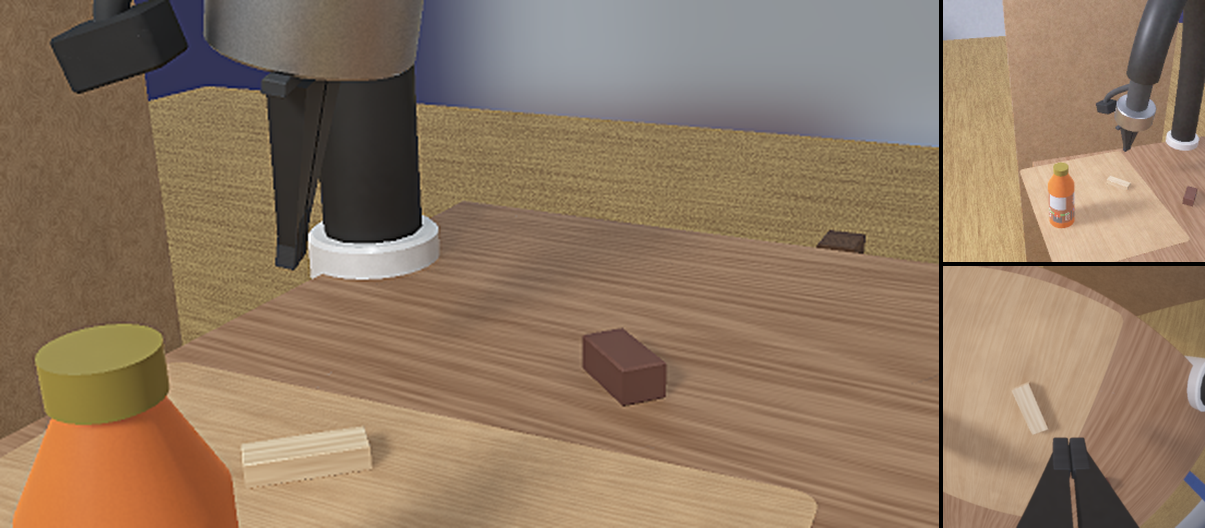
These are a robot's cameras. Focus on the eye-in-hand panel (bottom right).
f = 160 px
Looking through the camera, the block at 1030,408 is about 16.4 cm away.
For point 1136,311 versus point 1092,412, closer to the camera is point 1092,412.
Weighing point 1113,480 against point 1007,334 for camera distance, the nearer is point 1007,334.
Compared with point 1009,519, point 1174,291 is farther from the lens by 22.4 cm.
Straight-line distance, the block at 1030,408 to point 1113,480: 18.4 cm.
Point 1108,432 lies at roughly 20.7 cm from the camera.
From point 1009,519 to point 1108,432 it is 24.0 cm.
